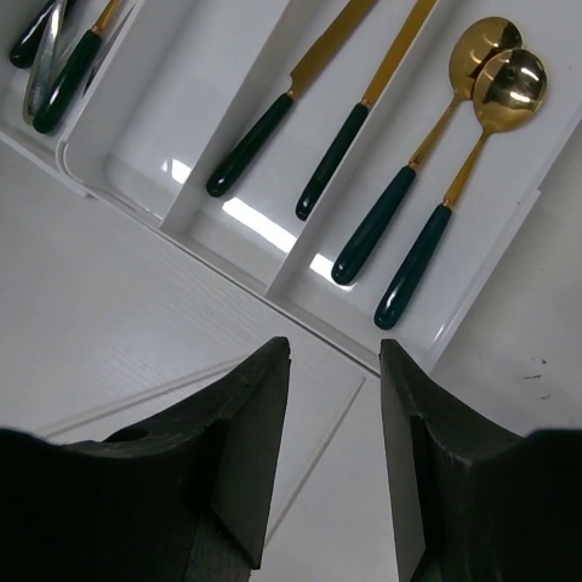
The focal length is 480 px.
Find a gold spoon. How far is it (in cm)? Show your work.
Pixel: (512, 85)
Edge pixels: (376, 324), (531, 54)
Size in pixels = √((531 − 376)² + (324 − 54)²) = 311 px
True size ≈ 18.4 cm
Distance from the camera = focal length × true size / size in pixels = 480 × 18.4 / 311 = 28.4 cm
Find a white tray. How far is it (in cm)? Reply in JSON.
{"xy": [197, 67], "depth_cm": 32.5}
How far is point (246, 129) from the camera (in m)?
0.315
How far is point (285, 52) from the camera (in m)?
0.308
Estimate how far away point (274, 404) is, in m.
0.122
